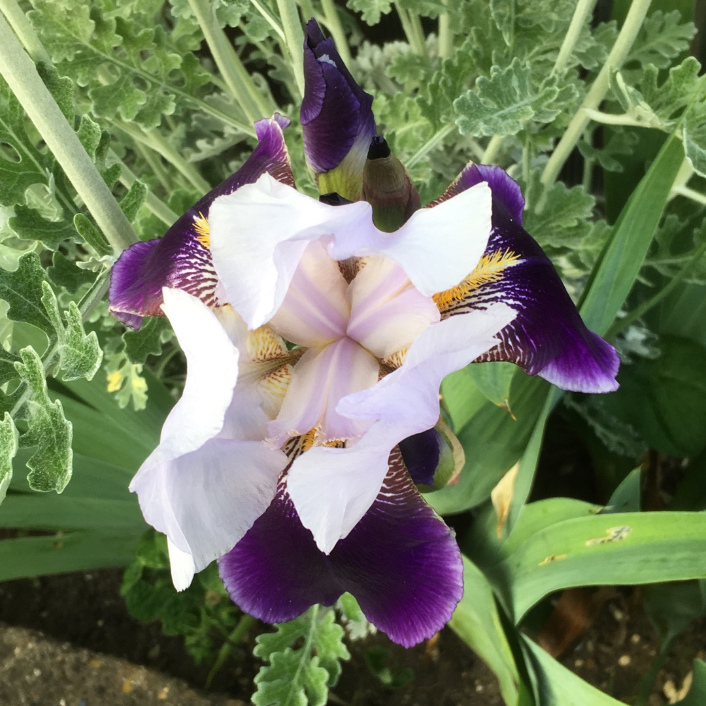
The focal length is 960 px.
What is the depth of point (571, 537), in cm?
28.0
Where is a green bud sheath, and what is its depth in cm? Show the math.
Location: (387, 187)
Opposite edges: (375, 137), (397, 229)
Apparent size = √((397 − 375)² + (229 − 137)²) = 95 px
Physical size ≈ 2.4 cm
Distance = focal length × physical size / apparent size = 960 × 2.4 / 95 = 24.3 cm
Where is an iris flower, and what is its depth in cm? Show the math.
Location: (335, 363)
Opposite edges: (280, 618), (369, 97)
Apparent size = √((369 − 280)² + (618 − 97)²) = 529 px
Physical size ≈ 13.5 cm
Distance = focal length × physical size / apparent size = 960 × 13.5 / 529 = 24.5 cm
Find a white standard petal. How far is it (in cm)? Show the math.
Location: (393, 420)
Opposite edges: (304, 526), (495, 303)
Apparent size = √((495 − 304)² + (526 − 303)²) = 294 px
Physical size ≈ 6.5 cm
Distance = focal length × physical size / apparent size = 960 × 6.5 / 294 = 21.2 cm
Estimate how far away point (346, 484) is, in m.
0.22
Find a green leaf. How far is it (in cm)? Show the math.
Location: (629, 240)
Opposite edges: (590, 328), (676, 138)
Apparent size = √((676 − 590)² + (328 − 138)²) = 209 px
Physical size ≈ 6.1 cm
Distance = focal length × physical size / apparent size = 960 × 6.1 / 209 = 28.0 cm
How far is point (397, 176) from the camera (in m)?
0.24
